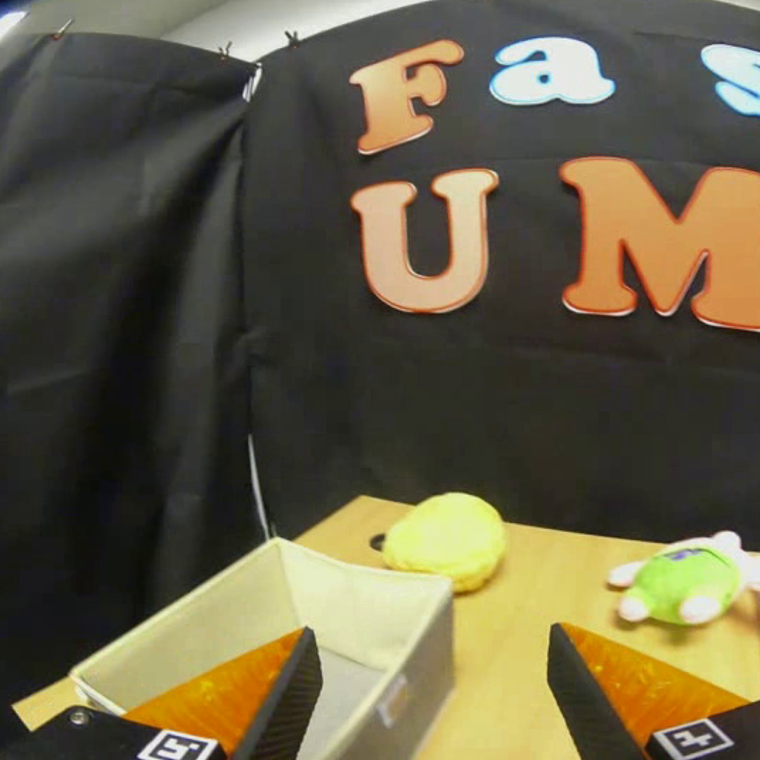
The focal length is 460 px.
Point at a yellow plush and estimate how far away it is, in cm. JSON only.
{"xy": [445, 540], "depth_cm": 57.4}
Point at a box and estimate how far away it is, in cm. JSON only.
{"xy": [376, 611], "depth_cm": 40.9}
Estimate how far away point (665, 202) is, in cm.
56.2
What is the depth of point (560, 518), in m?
0.849
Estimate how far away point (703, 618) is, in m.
0.393
